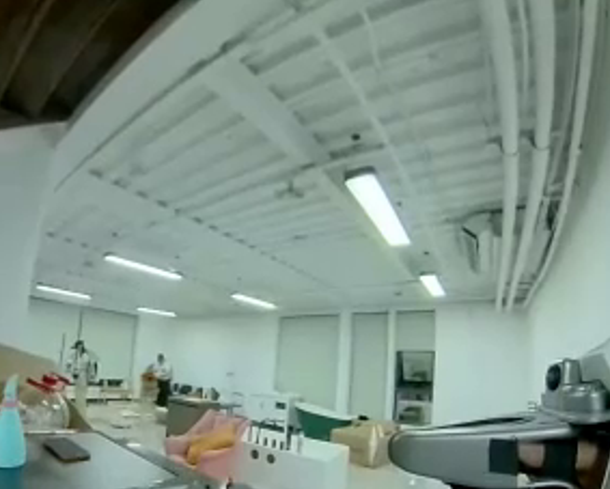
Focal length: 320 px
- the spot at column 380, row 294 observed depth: 573.5 centimeters
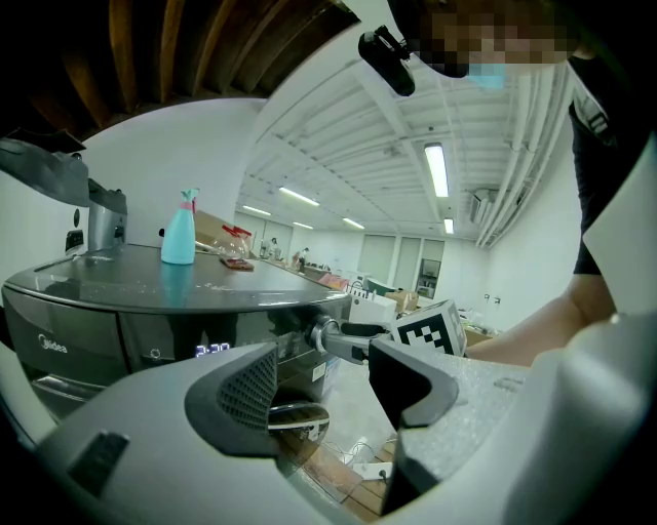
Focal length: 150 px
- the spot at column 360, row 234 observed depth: 556.7 centimeters
